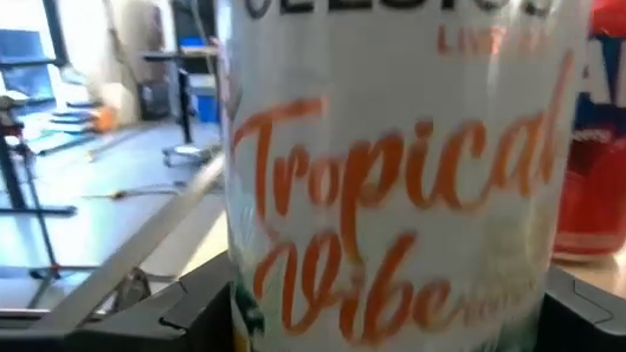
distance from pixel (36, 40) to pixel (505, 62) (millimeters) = 5682
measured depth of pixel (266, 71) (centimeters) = 5.3
